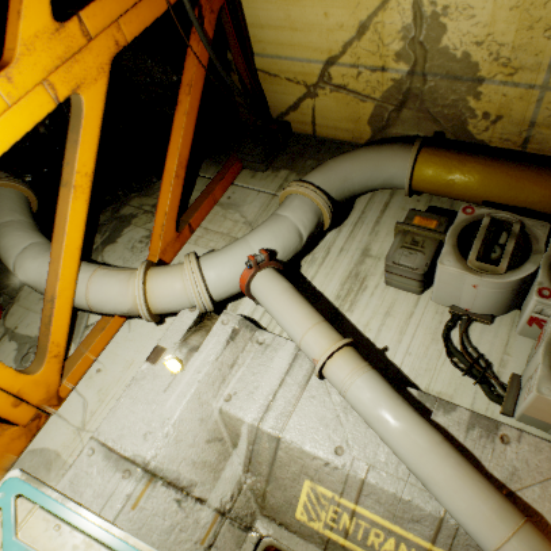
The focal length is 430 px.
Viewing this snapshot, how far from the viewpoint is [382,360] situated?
4088mm

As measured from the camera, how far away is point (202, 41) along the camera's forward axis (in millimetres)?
4801

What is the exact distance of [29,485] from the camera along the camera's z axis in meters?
3.13

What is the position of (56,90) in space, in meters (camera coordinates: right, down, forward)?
(-1.73, -1.46, 3.65)

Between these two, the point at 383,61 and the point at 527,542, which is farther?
the point at 383,61

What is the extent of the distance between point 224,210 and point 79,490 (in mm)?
3581

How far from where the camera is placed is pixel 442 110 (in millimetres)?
4974

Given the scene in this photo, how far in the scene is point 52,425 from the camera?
441cm

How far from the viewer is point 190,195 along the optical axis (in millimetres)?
6091

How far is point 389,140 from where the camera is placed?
5648mm

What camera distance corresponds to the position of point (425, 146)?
4744 mm

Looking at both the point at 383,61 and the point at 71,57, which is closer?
the point at 71,57

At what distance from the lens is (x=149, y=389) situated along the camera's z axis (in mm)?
3942

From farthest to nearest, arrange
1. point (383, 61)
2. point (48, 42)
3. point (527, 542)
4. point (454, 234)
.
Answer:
point (383, 61) → point (454, 234) → point (48, 42) → point (527, 542)

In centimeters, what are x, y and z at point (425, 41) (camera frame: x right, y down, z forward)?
(154, -236, 451)

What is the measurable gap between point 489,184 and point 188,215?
3477mm

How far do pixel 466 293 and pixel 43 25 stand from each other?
13.4ft

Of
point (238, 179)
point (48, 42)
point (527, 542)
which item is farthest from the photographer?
point (238, 179)

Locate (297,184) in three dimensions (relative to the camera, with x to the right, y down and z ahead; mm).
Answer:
(244, -946, 4681)

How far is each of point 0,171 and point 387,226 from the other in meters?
4.49

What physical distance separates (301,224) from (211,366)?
5.61 ft

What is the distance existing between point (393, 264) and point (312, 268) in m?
1.00
